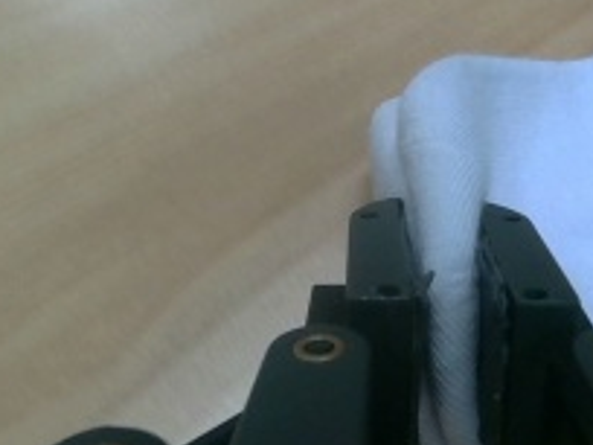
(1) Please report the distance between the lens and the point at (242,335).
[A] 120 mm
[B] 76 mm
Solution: [A] 120 mm
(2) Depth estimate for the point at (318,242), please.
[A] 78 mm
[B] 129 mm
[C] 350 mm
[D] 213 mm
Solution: [B] 129 mm
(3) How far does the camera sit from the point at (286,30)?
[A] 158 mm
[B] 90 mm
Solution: [A] 158 mm
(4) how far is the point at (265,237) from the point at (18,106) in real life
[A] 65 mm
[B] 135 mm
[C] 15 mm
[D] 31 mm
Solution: [A] 65 mm
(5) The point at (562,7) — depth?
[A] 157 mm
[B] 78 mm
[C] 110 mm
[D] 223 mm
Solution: [A] 157 mm
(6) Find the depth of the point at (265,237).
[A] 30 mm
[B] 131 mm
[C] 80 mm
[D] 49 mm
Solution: [B] 131 mm
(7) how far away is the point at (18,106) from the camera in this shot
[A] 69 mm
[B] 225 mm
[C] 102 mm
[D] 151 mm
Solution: [D] 151 mm
